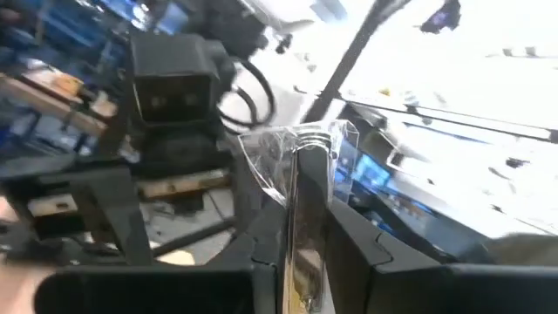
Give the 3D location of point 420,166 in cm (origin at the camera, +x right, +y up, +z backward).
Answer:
(232.1, -10.0, -467.1)

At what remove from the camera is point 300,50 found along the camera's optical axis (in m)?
4.482

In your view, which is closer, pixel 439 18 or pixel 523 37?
pixel 523 37

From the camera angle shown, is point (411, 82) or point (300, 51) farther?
point (300, 51)

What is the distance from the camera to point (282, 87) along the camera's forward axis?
462.0 centimetres

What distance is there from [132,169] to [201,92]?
0.067 meters

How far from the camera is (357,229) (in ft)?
0.248

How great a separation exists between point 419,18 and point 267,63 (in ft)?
8.213

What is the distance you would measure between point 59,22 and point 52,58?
1.455 feet

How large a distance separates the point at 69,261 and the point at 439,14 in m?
2.901

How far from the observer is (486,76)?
239.7cm

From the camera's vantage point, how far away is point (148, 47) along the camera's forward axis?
0.164 metres

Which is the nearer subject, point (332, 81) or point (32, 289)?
point (32, 289)

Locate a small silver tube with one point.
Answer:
(301,170)

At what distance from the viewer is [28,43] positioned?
10.290 feet

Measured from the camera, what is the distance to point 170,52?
0.547 ft

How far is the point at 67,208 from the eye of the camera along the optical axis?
0.163 metres

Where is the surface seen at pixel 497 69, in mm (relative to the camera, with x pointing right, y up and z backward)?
(1760, 738, -2269)
